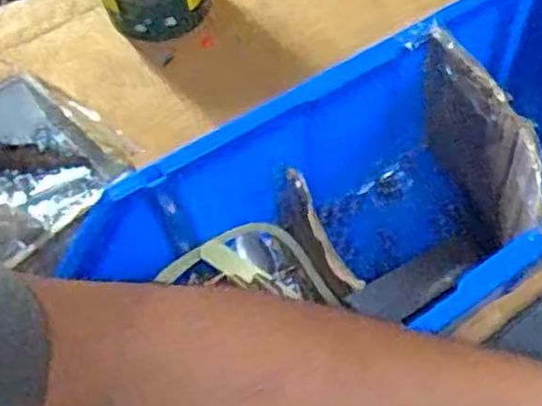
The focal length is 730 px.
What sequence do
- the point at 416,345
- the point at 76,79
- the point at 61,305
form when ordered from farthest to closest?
1. the point at 76,79
2. the point at 416,345
3. the point at 61,305

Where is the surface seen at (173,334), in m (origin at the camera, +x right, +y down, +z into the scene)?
(-0.040, 0.057, 0.341)

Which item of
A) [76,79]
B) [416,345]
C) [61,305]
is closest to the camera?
[61,305]

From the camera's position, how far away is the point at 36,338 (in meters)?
0.315

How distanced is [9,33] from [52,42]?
0.040 m

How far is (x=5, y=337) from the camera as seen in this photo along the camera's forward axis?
31.1 cm

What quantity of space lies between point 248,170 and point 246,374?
235 millimetres

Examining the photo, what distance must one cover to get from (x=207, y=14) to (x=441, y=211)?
0.328 metres

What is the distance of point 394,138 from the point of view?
0.569m

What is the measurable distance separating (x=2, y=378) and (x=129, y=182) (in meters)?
0.206

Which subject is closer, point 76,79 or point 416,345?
point 416,345

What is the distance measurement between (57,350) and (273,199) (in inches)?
11.32

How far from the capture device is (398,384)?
364 mm

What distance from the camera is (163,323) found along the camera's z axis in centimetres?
34.2

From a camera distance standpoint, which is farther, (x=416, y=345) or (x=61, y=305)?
(x=416, y=345)

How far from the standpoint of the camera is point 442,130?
55.9 cm

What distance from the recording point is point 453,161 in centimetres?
57.2

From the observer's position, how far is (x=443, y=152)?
0.569 m

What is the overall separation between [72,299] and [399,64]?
0.300 meters

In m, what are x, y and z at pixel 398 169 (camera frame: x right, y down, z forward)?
(0.104, -0.027, 0.589)

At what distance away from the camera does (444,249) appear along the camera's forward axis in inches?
23.45

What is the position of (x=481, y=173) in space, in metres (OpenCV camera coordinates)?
(0.168, -0.023, 0.568)
